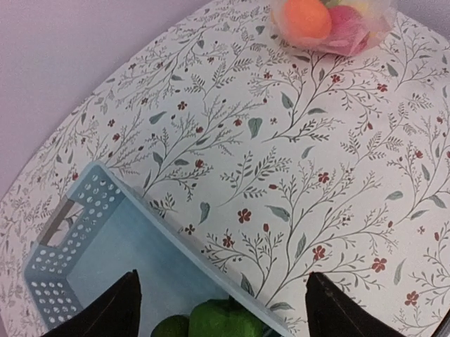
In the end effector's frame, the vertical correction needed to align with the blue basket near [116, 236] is 13.2 cm down.
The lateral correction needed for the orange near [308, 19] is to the right.
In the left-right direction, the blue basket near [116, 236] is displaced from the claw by 14.9 cm to the left.
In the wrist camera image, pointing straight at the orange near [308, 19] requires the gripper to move up.
